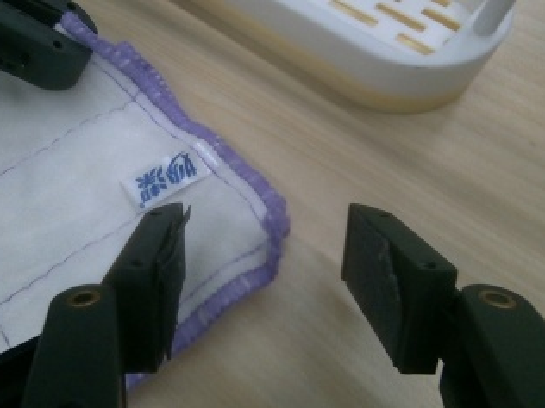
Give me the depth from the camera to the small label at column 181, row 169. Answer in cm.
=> 12.4 centimeters
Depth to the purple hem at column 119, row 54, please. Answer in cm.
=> 14.0 centimeters
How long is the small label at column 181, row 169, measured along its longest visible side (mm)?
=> 25 millimeters
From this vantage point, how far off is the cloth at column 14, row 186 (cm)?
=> 13.2 centimeters
